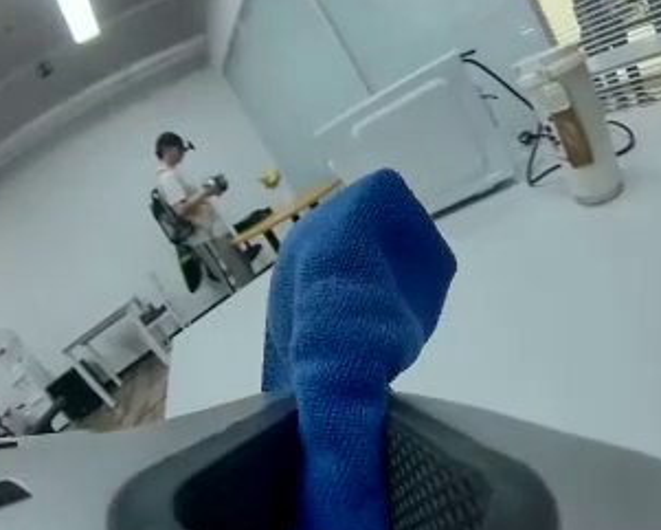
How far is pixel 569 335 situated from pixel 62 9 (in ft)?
10.382

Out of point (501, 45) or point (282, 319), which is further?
point (501, 45)

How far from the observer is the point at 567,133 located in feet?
1.005

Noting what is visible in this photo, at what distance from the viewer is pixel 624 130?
0.418 meters

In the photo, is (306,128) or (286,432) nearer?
(286,432)

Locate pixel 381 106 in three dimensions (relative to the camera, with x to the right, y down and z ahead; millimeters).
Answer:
(88, -276, 537)

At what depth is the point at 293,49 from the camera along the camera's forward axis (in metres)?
2.193

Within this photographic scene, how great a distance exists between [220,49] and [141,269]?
258.7 centimetres

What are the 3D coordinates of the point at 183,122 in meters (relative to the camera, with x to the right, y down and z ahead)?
(-1.743, -1.639, 3.499)

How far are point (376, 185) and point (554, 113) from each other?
1.122 ft

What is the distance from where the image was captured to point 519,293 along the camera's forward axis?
1.018 feet

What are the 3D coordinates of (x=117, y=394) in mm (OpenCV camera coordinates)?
(-2225, 1405, 3122)

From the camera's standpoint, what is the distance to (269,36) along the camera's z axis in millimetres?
2330

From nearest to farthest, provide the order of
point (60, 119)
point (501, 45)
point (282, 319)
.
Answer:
point (282, 319), point (501, 45), point (60, 119)

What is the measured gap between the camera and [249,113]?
364.7 cm

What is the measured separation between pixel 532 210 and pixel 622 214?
0.140 m

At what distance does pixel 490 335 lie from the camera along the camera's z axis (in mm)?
289

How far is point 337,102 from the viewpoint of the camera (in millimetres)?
2197

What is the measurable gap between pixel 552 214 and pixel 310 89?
2.386 meters

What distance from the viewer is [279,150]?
11.660ft

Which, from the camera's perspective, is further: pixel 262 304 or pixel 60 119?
pixel 60 119

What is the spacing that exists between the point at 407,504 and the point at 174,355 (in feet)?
2.633

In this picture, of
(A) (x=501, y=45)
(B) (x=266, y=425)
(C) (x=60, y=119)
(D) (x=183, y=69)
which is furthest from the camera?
(D) (x=183, y=69)
